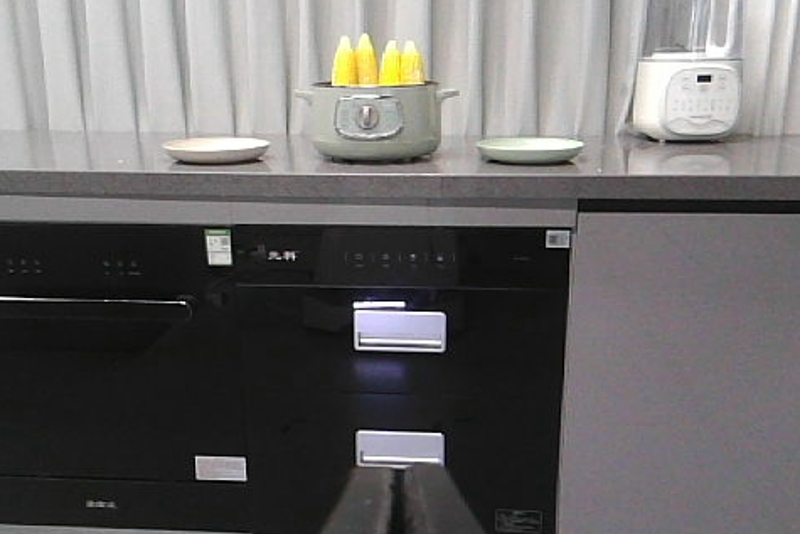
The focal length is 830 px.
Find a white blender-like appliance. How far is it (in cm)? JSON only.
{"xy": [688, 93], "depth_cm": 170.4}
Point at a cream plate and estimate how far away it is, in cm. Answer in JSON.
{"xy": [192, 150], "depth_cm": 148.2}
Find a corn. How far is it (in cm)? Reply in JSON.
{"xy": [342, 76], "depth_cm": 157.5}
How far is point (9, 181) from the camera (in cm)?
145.2
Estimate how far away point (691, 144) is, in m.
1.757
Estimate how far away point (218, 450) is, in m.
1.598
